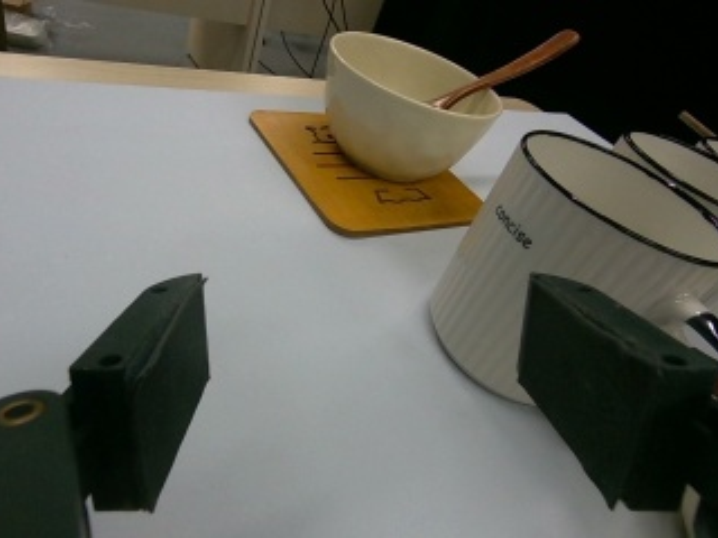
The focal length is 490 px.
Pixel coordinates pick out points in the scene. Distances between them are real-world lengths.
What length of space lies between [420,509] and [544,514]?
5.2cm

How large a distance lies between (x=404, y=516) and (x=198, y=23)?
2101mm

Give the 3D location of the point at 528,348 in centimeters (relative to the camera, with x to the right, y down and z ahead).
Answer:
(3.3, 1.6, 9.8)

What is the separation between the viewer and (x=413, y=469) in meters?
0.181

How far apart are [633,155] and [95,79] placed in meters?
0.358

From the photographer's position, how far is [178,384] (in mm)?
79

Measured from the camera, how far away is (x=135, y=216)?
8.95 inches

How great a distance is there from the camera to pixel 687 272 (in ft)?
0.550

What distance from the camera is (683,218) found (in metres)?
0.215

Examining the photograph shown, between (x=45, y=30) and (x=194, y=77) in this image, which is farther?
(x=45, y=30)

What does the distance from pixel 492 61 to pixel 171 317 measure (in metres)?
1.480

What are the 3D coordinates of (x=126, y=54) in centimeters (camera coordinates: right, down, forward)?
(-91.5, -84.5, 183.8)

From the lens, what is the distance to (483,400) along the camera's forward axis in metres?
0.220

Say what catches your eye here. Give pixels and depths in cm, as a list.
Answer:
- mug (577, 256): 17.5 cm

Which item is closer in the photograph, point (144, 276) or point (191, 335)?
point (191, 335)

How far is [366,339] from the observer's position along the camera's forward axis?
0.728 feet

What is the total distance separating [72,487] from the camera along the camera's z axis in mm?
47

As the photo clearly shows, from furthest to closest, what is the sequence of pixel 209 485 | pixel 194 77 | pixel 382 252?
pixel 194 77
pixel 382 252
pixel 209 485
